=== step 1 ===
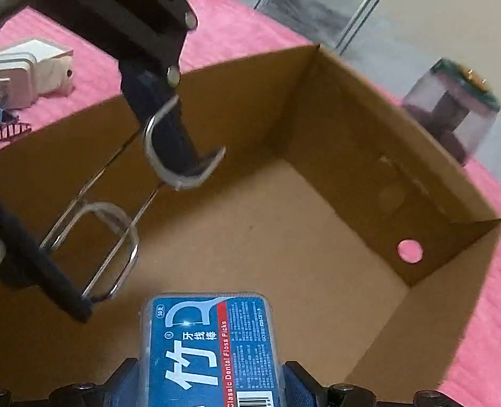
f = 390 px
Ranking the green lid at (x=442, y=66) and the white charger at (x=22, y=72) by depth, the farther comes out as the green lid.
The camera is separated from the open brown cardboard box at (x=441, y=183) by 305 mm.
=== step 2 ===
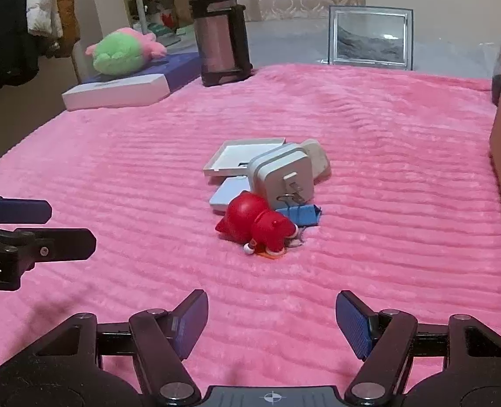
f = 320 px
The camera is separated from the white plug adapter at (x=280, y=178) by 312 mm.
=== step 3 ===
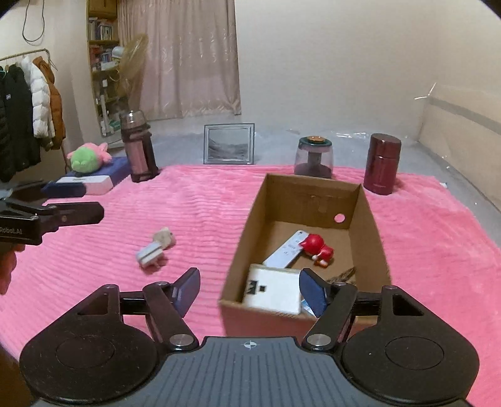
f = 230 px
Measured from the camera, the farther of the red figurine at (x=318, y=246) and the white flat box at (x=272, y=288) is the red figurine.
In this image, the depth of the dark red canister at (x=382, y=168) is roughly 659 mm.
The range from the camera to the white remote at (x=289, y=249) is 479 mm.
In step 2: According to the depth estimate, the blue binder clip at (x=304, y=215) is 311 mm from the camera.
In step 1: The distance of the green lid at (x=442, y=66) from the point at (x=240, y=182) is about 335 mm.
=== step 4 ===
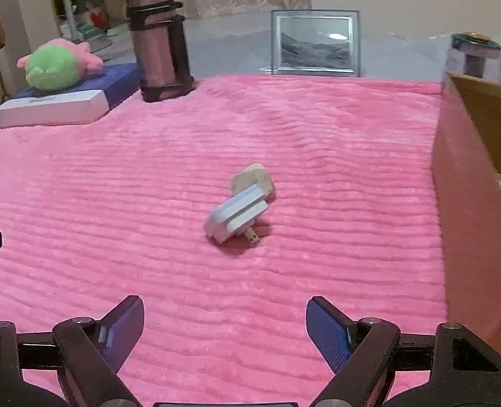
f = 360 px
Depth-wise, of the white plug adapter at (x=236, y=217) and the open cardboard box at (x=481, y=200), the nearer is the open cardboard box.
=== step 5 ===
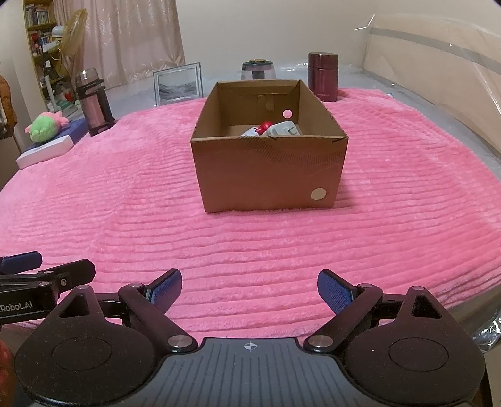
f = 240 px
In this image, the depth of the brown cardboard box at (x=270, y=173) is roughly 338 mm.
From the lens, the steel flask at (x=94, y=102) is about 758 mm away.
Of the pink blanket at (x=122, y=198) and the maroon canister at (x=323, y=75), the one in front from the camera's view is the pink blanket.
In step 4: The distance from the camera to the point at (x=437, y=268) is 331 mm.
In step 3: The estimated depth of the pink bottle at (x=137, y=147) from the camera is 820 mm.
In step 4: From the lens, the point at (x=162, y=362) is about 281 mm away.
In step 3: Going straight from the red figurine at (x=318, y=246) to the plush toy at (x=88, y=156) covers 963 mm.
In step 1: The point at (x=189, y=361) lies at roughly 123 mm from the camera.
